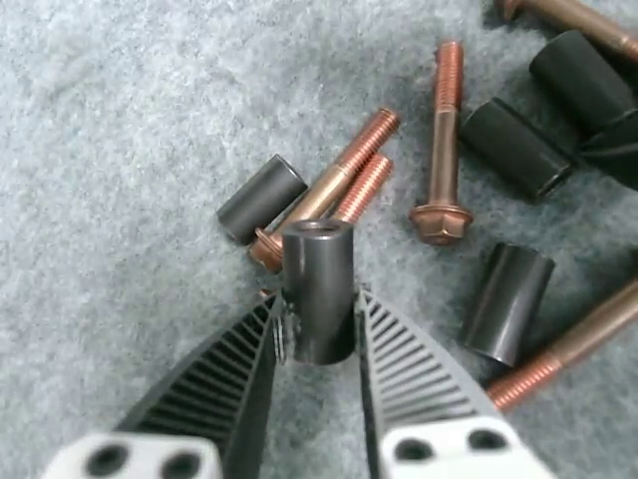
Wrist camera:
Between the dark sleeve seen at (320, 284) and pixel (347, 139), the more distant from the lens is pixel (347, 139).
Looking through the camera, pixel (164, 335) is about 18 centimetres away.
The dark sleeve seen at (320, 284) lies at a distance from pixel (347, 139) of about 7 centimetres.
The camera is separated from pixel (75, 65) by 24 centimetres.
Pixel (567, 61) is at a depth of 14 centimetres.
In the real scene, pixel (265, 239) and pixel (75, 65) are separated by 17 centimetres, point to point.
